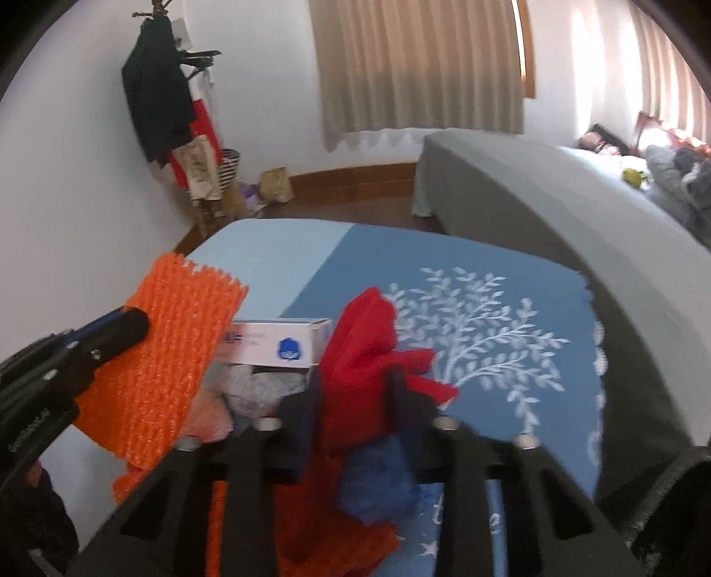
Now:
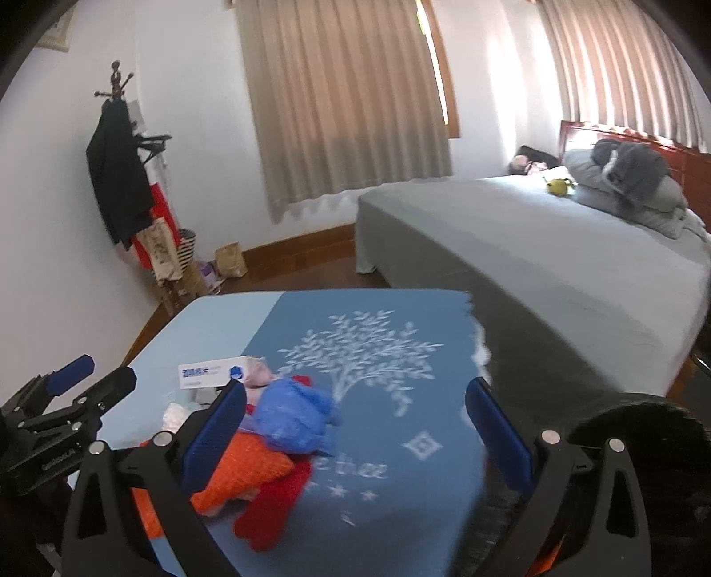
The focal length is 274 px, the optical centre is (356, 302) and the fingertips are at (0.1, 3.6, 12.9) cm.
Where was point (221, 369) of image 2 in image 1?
[265, 340]
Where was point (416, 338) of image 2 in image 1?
[537, 324]
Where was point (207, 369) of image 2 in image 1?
[243, 336]
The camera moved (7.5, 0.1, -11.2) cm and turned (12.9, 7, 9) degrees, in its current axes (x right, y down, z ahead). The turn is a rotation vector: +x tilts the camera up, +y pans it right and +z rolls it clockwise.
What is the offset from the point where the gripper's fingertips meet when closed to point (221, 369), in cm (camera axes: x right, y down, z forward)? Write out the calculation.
Same point in image 1: (265, 340)
Lens distortion: too large to triangulate
Estimated depth ≈ 27.3 cm
Right of the camera ≈ -15.1 cm
Down from the camera ≈ 7.5 cm
From the fingertips = (right, down, depth) - fingertips = (-15.1, 7.5, 27.3) - (0.1, 3.6, 12.9) = (-15.2, 3.9, 14.4) cm
If I closed now, would that point be between the fingertips? no
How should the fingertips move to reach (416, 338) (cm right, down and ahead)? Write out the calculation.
Same point in image 1: (537, 324)
Lens distortion: too large to triangulate
Estimated depth ≈ 34.4 cm
Right of the camera = (x - centre x) · depth / focal length = (416 - 356) · 34.4 / 274 = 7.5 cm
Down from the camera = (y - centre y) · depth / focal length = (338 - 302) · 34.4 / 274 = 4.5 cm
From the fingertips = (right, down, depth) - fingertips = (7.5, 4.5, 34.4) - (0.1, 3.6, 12.9) = (7.4, 0.9, 21.5) cm
If I closed now, would that point be between the fingertips? no
